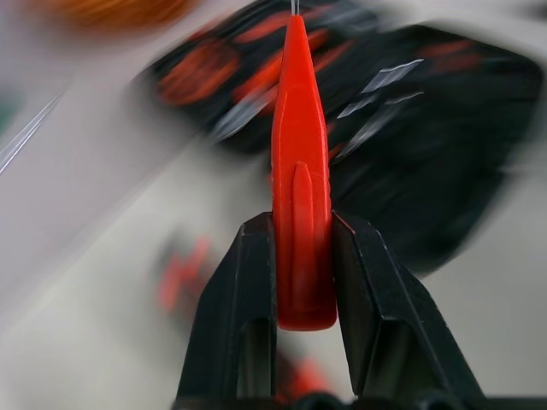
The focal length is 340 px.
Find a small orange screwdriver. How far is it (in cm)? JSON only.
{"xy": [301, 213], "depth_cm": 9.0}
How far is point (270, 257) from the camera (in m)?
0.073
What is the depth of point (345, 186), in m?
0.223
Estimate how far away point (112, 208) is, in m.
0.243
